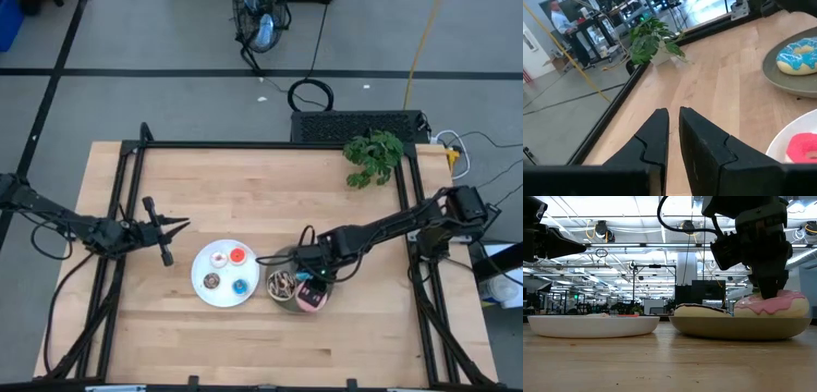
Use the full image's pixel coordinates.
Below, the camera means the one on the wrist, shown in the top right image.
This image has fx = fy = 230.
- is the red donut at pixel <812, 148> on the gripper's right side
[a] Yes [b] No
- [a] Yes
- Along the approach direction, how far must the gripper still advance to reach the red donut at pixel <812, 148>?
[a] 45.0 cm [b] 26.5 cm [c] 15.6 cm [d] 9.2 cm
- [d] 9.2 cm
